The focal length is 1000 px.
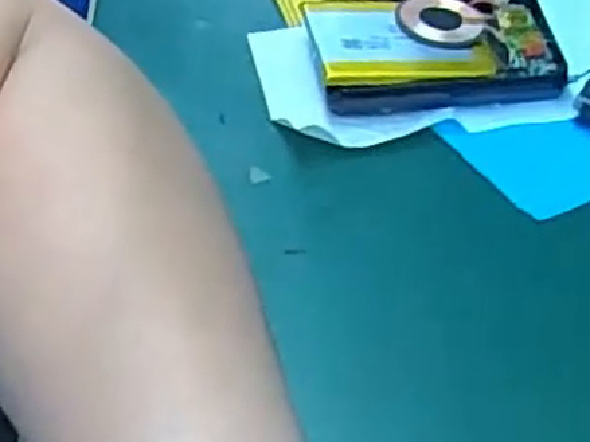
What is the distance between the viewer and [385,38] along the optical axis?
43.5cm

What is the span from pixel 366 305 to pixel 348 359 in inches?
0.85

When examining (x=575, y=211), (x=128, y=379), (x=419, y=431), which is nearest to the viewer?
(x=128, y=379)

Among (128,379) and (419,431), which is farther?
(419,431)

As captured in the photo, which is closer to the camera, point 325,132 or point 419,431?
point 419,431

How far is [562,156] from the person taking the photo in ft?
1.350

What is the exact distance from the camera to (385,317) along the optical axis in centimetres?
35.7

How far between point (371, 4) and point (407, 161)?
9.4 cm

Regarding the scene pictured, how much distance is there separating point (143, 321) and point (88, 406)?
0.025 m

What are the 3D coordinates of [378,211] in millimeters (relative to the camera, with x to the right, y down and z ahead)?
(32, -4, 387)

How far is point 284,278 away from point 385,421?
2.54 inches

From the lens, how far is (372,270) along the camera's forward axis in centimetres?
36.8

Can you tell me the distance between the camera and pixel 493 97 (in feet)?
1.397

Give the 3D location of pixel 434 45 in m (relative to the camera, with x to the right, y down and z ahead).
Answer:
(0.063, -0.079, 0.439)

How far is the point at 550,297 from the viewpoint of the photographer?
35.6 centimetres

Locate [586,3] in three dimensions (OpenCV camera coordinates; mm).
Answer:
(140, -104, 465)

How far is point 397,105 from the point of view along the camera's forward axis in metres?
0.422

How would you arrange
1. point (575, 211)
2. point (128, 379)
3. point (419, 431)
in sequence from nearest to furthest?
point (128, 379)
point (419, 431)
point (575, 211)

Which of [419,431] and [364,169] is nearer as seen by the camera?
[419,431]

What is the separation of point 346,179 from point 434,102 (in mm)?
56

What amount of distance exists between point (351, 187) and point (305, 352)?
76 mm

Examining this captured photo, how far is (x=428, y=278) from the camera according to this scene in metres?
0.365

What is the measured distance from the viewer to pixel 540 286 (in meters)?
0.359
